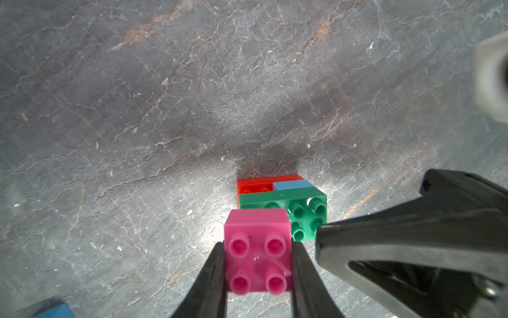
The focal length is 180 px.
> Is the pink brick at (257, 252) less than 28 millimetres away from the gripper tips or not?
yes
